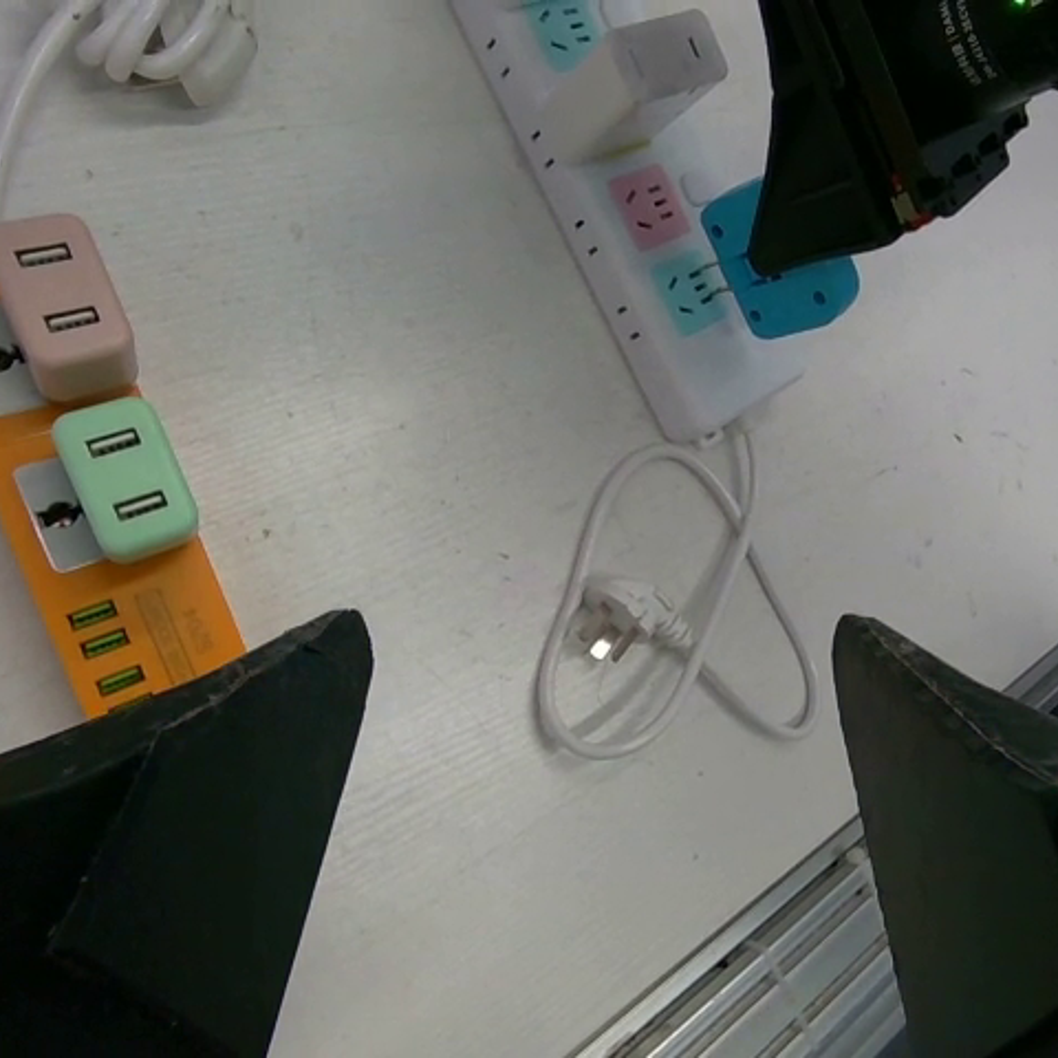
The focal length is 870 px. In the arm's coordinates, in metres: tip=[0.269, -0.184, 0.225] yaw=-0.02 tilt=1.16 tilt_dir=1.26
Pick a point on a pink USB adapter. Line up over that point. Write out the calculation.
Pink USB adapter: pixel (58, 298)
Spot straight below the gripper: (318, 668)
Error right in the picture: about -0.091 m
Error up in the picture: about 0.092 m
Picture right, in the arm's axes = (cos(yaw), sin(yaw)) = (cos(-0.02), sin(-0.02)) = (1.000, -0.020)
Picture up, in the arm's axes = (-sin(yaw), cos(yaw)) = (0.020, 1.000)
Move = error right * picture right + error up * picture up = -0.091 * (1.000, -0.020) + 0.092 * (0.020, 1.000) = (-0.089, 0.094) m
Goal = tip + move = (0.269, -0.184) + (-0.089, 0.094) = (0.180, -0.090) m
Length of the move = sqrt((-0.089)^2 + 0.094^2) = 0.129 m
Lined up to begin with (within 0.02 m)? 0.129 >= 0.02, so no
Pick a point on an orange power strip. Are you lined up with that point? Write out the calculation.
Orange power strip: pixel (29, 554)
Spot straight below the gripper: (318, 668)
Error right in the picture: about -0.093 m
Error up in the picture: about 0.031 m
Picture right, in the arm's axes = (cos(yaw), sin(yaw)) = (cos(-0.02), sin(-0.02)) = (1.000, -0.020)
Picture up, in the arm's axes = (-sin(yaw), cos(yaw)) = (0.020, 1.000)
Move = error right * picture right + error up * picture up = -0.093 * (1.000, -0.020) + 0.031 * (0.020, 1.000) = (-0.092, 0.033) m
Goal = tip + move = (0.269, -0.184) + (-0.092, 0.033) = (0.177, -0.151) m
Length of the move = sqrt((-0.092)^2 + 0.033^2) = 0.098 m
Lined up (within 0.02 m)? 0.098 >= 0.02, so no
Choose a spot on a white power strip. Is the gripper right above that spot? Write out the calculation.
White power strip: pixel (627, 309)
Spot straight below the gripper: (318, 668)
Error right in the picture: about 0.117 m
Error up in the picture: about 0.161 m
Picture right, in the arm's axes = (cos(yaw), sin(yaw)) = (cos(-0.02), sin(-0.02)) = (1.000, -0.020)
Picture up, in the arm's axes = (-sin(yaw), cos(yaw)) = (0.020, 1.000)
Move = error right * picture right + error up * picture up = 0.117 * (1.000, -0.020) + 0.161 * (0.020, 1.000) = (0.120, 0.159) m
Goal = tip + move = (0.269, -0.184) + (0.120, 0.159) = (0.389, -0.025) m
Length of the move = sqrt(0.120^2 + 0.159^2) = 0.199 m
Lined up (within 0.02 m)? 0.199 >= 0.02, so no
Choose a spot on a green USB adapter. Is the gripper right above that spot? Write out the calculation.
Green USB adapter: pixel (124, 472)
Spot straight below the gripper: (318, 668)
Error right in the picture: about -0.071 m
Error up in the picture: about 0.049 m
Picture right, in the arm's axes = (cos(yaw), sin(yaw)) = (cos(-0.02), sin(-0.02)) = (1.000, -0.020)
Picture up, in the arm's axes = (-sin(yaw), cos(yaw)) = (0.020, 1.000)
Move = error right * picture right + error up * picture up = -0.071 * (1.000, -0.020) + 0.049 * (0.020, 1.000) = (-0.070, 0.050) m
Goal = tip + move = (0.269, -0.184) + (-0.070, 0.050) = (0.199, -0.134) m
Length of the move = sqrt((-0.070)^2 + 0.050^2) = 0.086 m
Lined up (within 0.02 m)? 0.086 >= 0.02, so no
